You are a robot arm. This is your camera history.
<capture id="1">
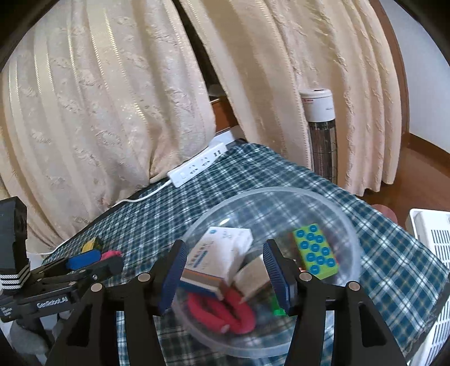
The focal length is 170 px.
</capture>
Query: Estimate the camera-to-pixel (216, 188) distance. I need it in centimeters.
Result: 38.4 centimetres
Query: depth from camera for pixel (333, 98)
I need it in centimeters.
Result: 55.4 centimetres
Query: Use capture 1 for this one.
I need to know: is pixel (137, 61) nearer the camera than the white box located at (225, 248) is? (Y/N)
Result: N
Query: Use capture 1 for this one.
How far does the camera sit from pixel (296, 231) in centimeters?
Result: 17.5 centimetres
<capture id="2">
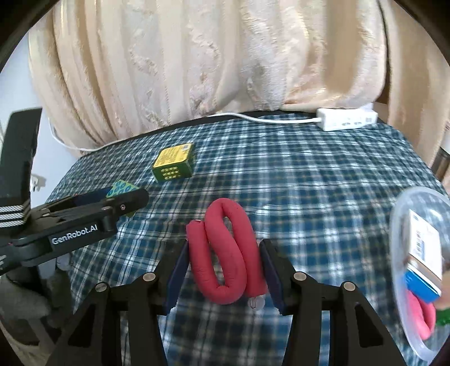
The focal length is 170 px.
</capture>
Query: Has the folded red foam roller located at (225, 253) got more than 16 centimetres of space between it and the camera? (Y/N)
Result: N
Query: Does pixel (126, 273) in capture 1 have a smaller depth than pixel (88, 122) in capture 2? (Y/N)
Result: Y
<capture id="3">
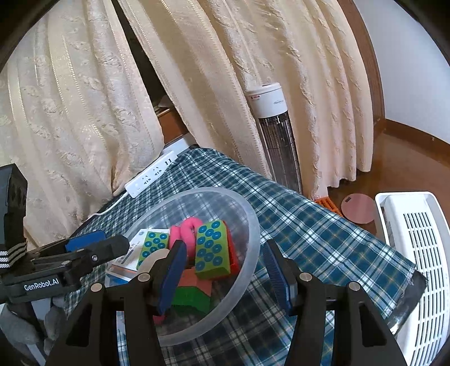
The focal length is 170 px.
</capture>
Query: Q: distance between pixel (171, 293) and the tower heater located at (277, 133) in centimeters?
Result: 58.1 centimetres
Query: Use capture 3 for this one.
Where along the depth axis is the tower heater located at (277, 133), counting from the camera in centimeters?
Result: 54.7 centimetres
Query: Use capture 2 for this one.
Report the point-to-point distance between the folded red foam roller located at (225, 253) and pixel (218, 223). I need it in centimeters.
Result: 2.4 centimetres
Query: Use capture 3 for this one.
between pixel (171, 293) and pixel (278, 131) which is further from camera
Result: Pixel (278, 131)
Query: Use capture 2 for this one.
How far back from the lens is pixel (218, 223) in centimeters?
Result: 12.0 centimetres
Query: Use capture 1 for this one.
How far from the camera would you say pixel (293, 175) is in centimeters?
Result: 31.5 centimetres
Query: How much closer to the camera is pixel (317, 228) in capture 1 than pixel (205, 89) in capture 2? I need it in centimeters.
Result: 21.5 centimetres
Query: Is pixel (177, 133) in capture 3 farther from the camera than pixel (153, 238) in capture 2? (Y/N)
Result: Y
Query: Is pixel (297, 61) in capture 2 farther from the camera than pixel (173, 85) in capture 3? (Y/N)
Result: N
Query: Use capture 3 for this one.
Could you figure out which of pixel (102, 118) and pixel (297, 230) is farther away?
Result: Pixel (102, 118)
